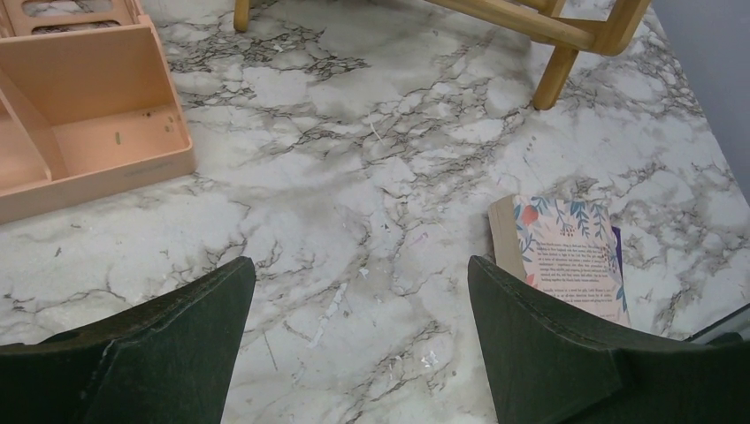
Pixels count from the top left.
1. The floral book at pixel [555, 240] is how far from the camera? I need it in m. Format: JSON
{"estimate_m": 0.351}
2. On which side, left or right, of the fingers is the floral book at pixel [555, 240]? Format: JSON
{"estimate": "right"}
